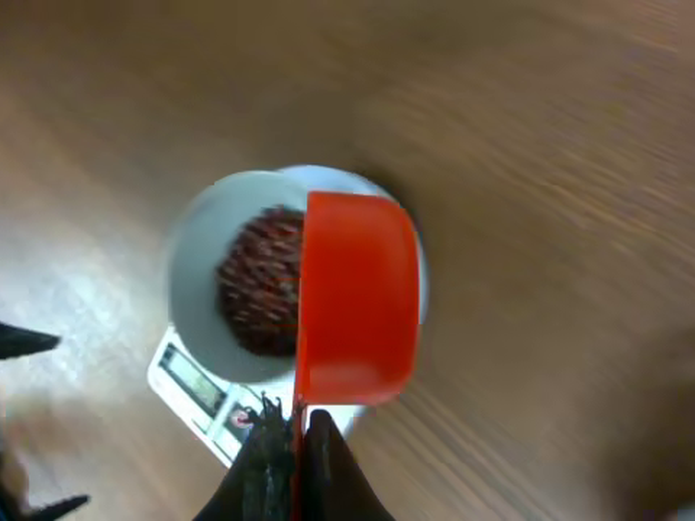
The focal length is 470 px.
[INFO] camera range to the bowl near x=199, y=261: 299 millimetres
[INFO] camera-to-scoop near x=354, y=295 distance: 91 millimetres
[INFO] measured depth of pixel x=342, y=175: 299 millimetres
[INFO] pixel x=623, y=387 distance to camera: 269 millimetres
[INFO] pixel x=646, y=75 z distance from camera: 281 millimetres
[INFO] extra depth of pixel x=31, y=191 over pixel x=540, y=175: 169 millimetres
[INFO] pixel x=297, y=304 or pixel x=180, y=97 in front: pixel x=297, y=304
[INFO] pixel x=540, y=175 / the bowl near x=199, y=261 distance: 219 millimetres
